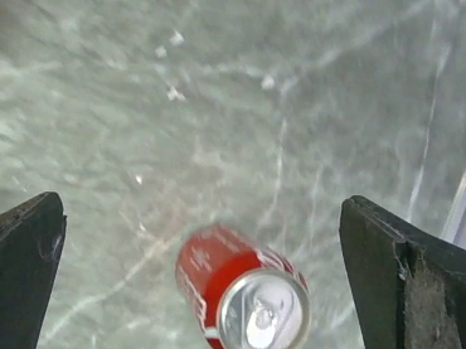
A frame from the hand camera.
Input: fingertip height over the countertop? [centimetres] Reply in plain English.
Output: The tips are 22.1 cm up.
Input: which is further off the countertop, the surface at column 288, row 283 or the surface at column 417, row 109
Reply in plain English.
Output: The surface at column 288, row 283 is higher.
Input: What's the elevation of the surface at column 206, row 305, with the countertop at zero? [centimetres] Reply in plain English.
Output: Its height is 10.5 cm.
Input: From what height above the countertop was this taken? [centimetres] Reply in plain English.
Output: The camera is at 36.7 cm.
